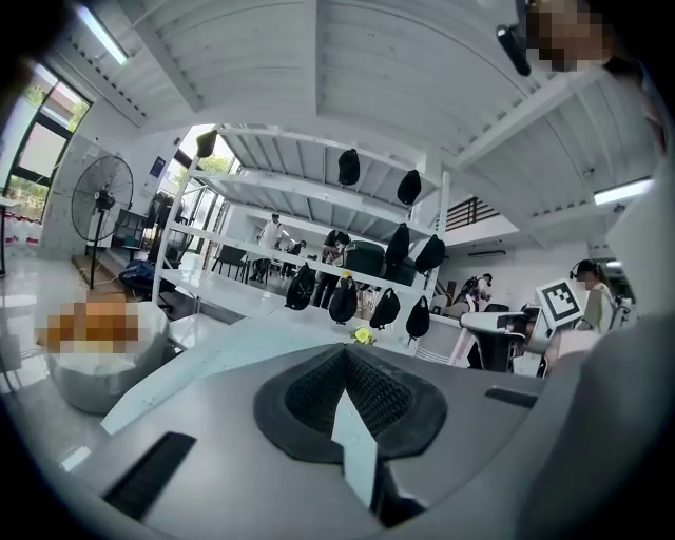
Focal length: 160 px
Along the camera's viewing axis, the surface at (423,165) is 155.6 centimetres out.
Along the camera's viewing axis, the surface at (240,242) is 87.2 centimetres out.
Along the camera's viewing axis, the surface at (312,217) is 145.9 centimetres out.
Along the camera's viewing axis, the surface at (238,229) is 564.1 centimetres out.
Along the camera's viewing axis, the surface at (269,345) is 55.7 centimetres out.
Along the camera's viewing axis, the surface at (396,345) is 101.9 centimetres out.
